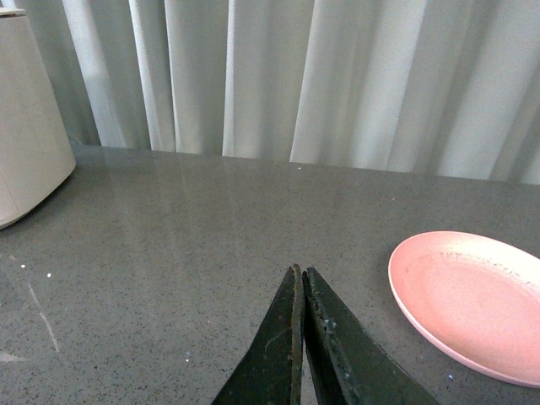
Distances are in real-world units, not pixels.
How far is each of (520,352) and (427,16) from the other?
511mm

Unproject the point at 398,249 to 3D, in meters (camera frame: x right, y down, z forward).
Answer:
(0.174, 0.056, 0.451)

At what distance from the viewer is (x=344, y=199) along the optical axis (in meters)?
0.622

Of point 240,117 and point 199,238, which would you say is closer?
point 199,238

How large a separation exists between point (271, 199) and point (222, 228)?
0.404ft

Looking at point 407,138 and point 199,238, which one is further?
point 407,138

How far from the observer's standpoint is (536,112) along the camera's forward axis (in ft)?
2.036

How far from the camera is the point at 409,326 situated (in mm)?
373

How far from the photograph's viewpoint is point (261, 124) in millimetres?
720

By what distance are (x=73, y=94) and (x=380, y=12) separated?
0.686 meters

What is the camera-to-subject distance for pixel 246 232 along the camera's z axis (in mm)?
531

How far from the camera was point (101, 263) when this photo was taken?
18.31 inches

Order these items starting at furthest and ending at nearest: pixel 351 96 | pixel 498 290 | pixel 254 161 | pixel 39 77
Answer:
pixel 254 161 > pixel 351 96 > pixel 39 77 > pixel 498 290

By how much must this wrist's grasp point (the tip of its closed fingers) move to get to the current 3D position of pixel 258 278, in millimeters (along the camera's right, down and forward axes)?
(-23, 71, 340)

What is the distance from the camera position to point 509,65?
0.577m

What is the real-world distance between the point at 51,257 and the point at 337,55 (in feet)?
1.890

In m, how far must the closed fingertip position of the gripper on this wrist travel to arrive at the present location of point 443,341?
0.330

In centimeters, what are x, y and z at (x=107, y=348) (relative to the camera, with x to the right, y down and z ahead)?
(-16.9, 14.7, 34.8)

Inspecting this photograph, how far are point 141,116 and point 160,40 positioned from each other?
19.8 cm

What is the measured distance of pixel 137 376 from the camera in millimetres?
321

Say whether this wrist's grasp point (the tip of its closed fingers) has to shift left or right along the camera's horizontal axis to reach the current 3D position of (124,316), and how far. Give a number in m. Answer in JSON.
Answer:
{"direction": "left", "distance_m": 0.176}

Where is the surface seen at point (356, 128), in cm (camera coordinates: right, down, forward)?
(18.1, -16.4, 70.0)

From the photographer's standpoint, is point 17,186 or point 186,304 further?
point 17,186

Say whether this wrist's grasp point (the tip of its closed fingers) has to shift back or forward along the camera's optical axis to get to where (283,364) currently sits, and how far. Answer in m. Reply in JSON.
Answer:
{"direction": "back", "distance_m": 0.039}

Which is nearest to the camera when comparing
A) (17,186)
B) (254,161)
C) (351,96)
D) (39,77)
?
(17,186)

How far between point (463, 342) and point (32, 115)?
682 millimetres

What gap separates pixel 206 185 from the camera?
666 millimetres
